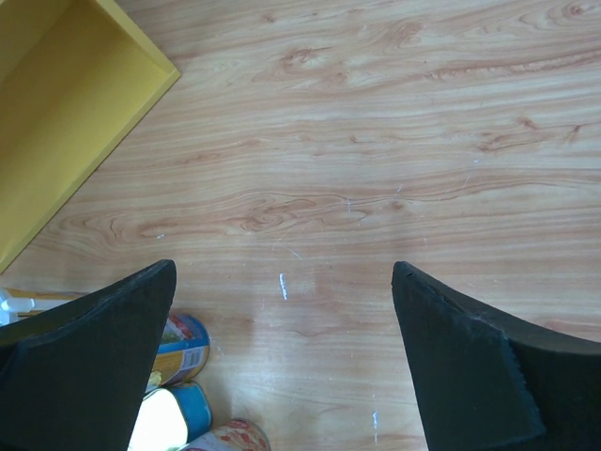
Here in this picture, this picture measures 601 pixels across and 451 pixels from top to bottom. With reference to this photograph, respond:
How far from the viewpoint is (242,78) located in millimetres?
430

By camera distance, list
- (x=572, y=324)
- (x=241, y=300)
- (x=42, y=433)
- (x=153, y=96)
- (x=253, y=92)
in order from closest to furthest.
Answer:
(x=42, y=433), (x=572, y=324), (x=241, y=300), (x=253, y=92), (x=153, y=96)

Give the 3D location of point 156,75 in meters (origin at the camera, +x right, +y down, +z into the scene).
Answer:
(-0.177, -0.185, 0.454)

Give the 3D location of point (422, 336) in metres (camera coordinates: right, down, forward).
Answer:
(0.039, 0.036, 0.115)

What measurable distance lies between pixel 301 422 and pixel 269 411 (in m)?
0.032

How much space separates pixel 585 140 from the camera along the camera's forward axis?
321 mm

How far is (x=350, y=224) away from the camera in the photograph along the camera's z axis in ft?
1.176

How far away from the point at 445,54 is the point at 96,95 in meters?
0.424

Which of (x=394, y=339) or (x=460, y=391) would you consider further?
(x=394, y=339)

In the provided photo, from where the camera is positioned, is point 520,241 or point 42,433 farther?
point 520,241

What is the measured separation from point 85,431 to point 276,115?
0.363 meters

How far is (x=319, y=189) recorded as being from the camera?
374 millimetres

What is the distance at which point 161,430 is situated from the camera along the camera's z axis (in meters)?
0.310

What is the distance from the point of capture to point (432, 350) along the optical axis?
10.7 cm

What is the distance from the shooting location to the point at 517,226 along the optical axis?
31.9 cm

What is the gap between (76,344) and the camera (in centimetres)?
8.5

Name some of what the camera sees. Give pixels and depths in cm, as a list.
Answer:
- cans (178, 347): 31.3 cm

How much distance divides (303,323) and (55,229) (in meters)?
0.336
